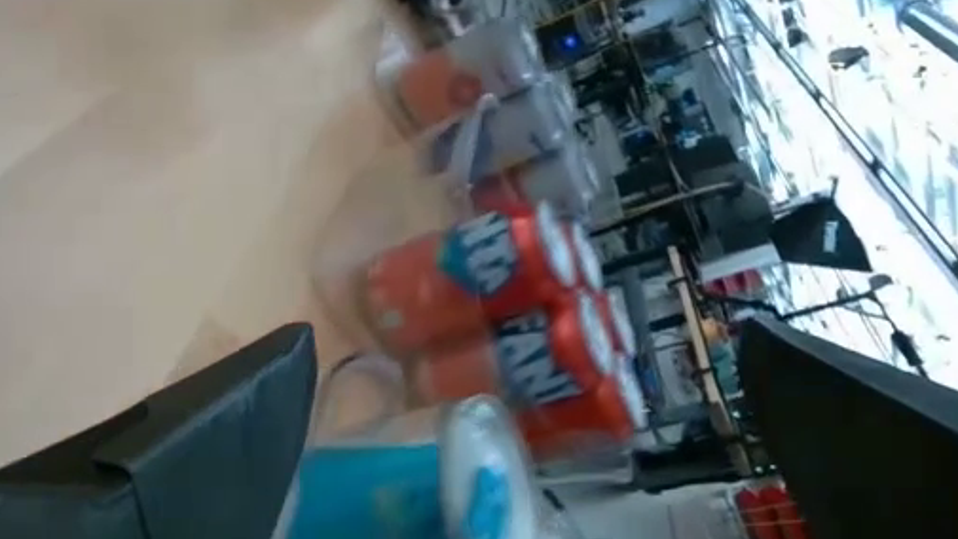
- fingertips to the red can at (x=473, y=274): 26.3 cm
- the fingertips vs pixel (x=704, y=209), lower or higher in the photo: Lower
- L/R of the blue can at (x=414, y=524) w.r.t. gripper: Left
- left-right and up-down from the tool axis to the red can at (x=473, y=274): 0.5 cm left; 8.9 cm down
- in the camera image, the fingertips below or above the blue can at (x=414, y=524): Above
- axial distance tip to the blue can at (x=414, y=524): 1.5 cm
